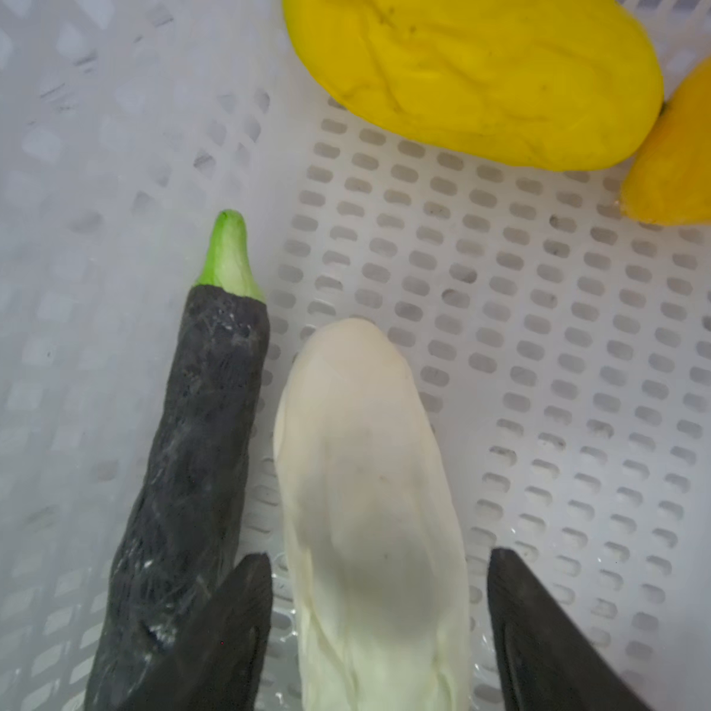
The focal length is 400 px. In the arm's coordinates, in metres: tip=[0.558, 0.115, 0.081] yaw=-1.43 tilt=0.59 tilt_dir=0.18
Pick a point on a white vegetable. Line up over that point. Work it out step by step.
White vegetable: at (372, 531)
Where the gripper would land: (371, 555)
Offset right in the picture ≈ 0.001 m
Offset up in the picture ≈ 0.005 m
Picture right, in the arm's axes = (cos(yaw), sin(yaw)) = (cos(-1.43), sin(-1.43)) = (0.140, -0.990)
Picture up, in the arm's axes = (-sin(yaw), cos(yaw)) = (0.990, 0.140)
Move = offset right × picture right + offset up × picture up = 0.001 × (0.140, -0.990) + 0.005 × (0.990, 0.140) = (0.005, 0.000) m
New position = tip + move = (0.558, 0.115) + (0.005, 0.000) = (0.563, 0.115) m
Length of the move = √(0.005² + 0.000²) = 0.005 m
Lined up before moving (within 0.02 m)? 0.005 < 0.02, so yes
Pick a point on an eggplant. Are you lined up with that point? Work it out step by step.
Eggplant: at (175, 556)
Where the gripper would land: (371, 555)
Offset right in the picture ≈ -0.057 m
Offset up in the picture ≈ -0.005 m
Picture right, in the arm's axes = (cos(yaw), sin(yaw)) = (cos(-1.43), sin(-1.43)) = (0.140, -0.990)
Picture up, in the arm's axes = (-sin(yaw), cos(yaw)) = (0.990, 0.140)
Move = offset right × picture right + offset up × picture up = -0.057 × (0.140, -0.990) + (-0.005) × (0.990, 0.140) = (-0.013, 0.056) m
New position = tip + move = (0.558, 0.115) + (-0.013, 0.056) = (0.545, 0.171) m
Length of the move = √((-0.013)² + 0.056²) = 0.057 m
Lined up (within 0.02 m)? 0.057 ≥ 0.02, so no
